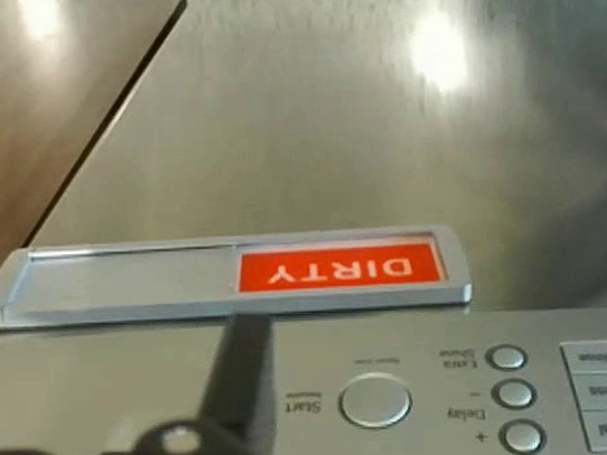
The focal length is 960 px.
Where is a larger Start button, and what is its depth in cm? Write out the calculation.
Position in the image: (374, 400)
Edge pixels: (338, 400), (412, 400)
Size in the image = 412 - 338 = 74 px
Actual size ~ 2.2 cm
Distance from the camera = focal length * actual size / size in the image = 960 * 2.2 / 74 = 28.5 cm
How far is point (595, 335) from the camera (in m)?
0.30
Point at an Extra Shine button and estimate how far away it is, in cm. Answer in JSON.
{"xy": [507, 356], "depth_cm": 29.7}
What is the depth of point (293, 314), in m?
0.34
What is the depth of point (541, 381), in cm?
28.8
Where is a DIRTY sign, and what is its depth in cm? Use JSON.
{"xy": [341, 267], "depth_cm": 36.5}
